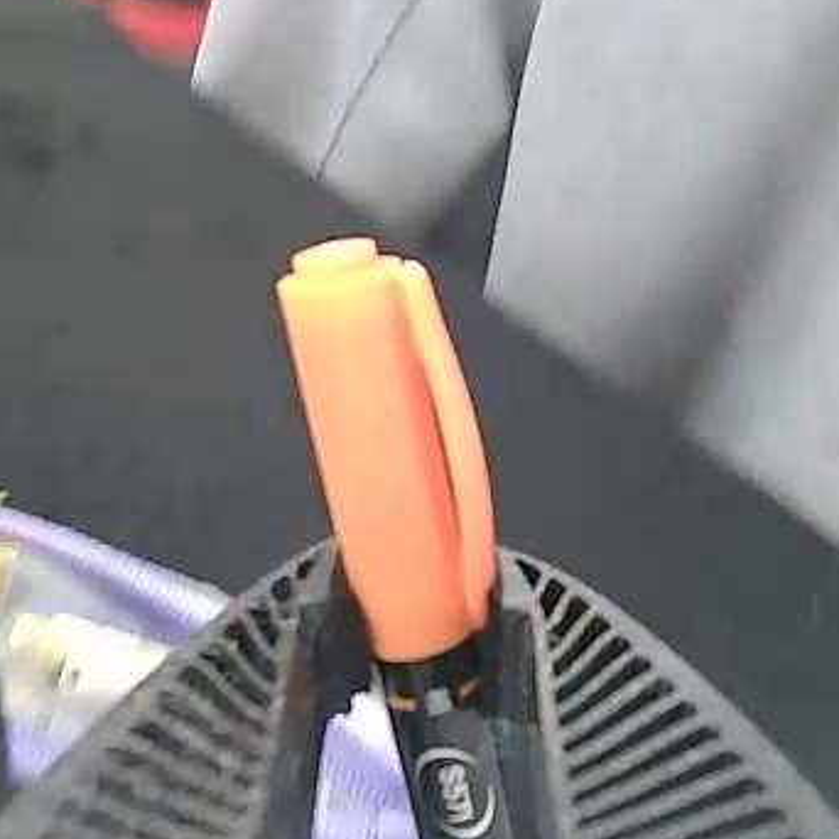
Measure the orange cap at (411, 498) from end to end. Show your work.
Actual size ≈ 4.8 cm
Endpoints: (343, 241), (451, 646)
Apparent size = sqrt((451 - 343)^2 + (646 - 241)^2) = 419 px
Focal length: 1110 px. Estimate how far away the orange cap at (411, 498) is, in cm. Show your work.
Distance = focal length * actual size / apparent size = 1110 * 4.8 / 419 = 12.7 cm
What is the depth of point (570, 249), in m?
0.69
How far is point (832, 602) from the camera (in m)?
0.47
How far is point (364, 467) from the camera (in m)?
0.12
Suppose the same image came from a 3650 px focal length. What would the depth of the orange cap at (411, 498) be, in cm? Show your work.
Distance = focal length * actual size / apparent size = 3650 * 4.8 / 419 = 41.8 cm
